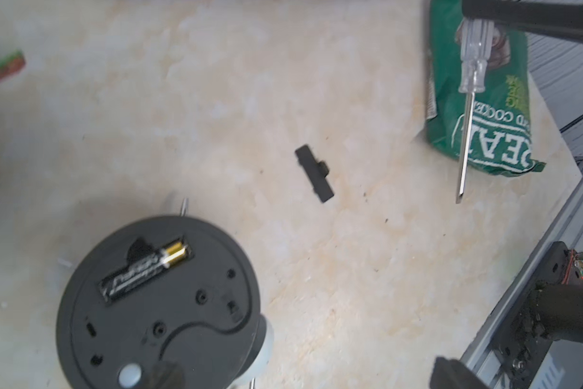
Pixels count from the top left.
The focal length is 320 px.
| the dark green foil bag located at (500, 140) left or right of hand | Right. |
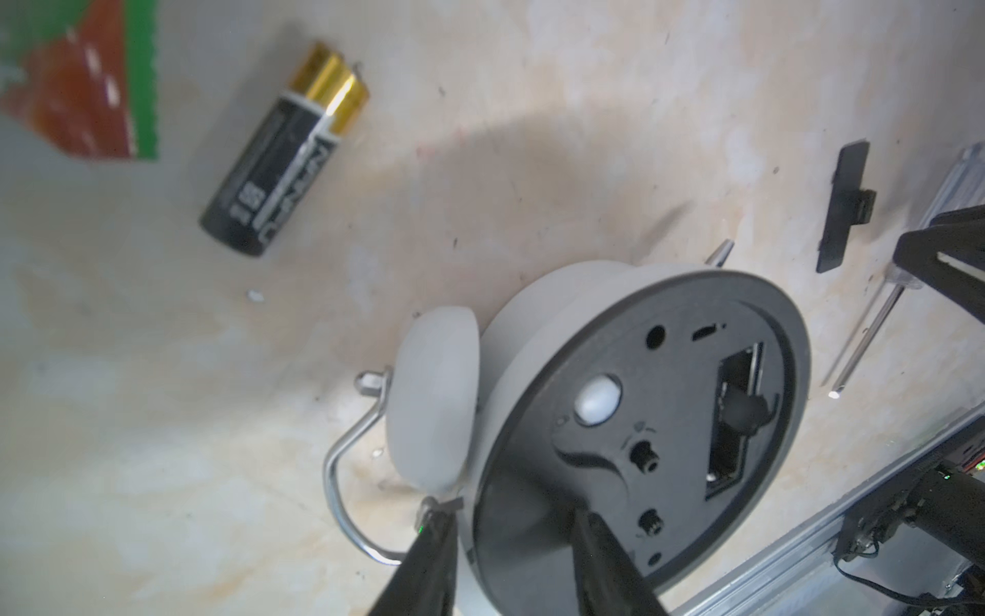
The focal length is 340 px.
| the battery located at (295, 139) left or right of hand | Left. |
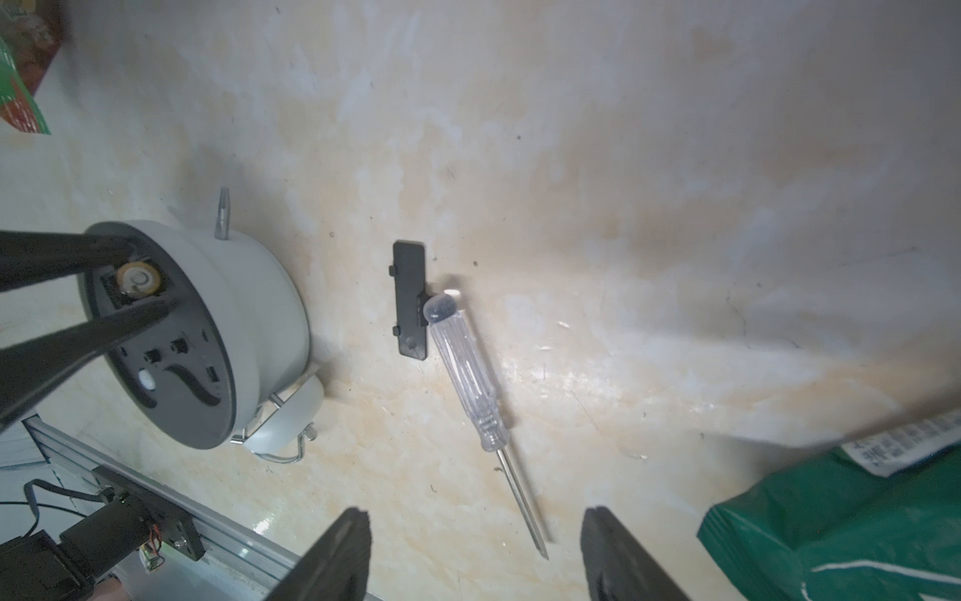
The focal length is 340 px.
| the green snack packet located at (846, 529) left or right of hand | Right. |
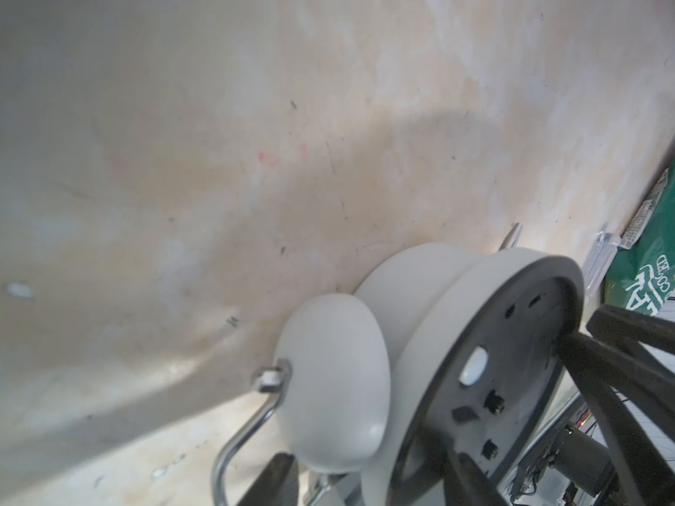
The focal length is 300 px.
| the dark green foil bag located at (664, 235) left or right of hand | Right. |
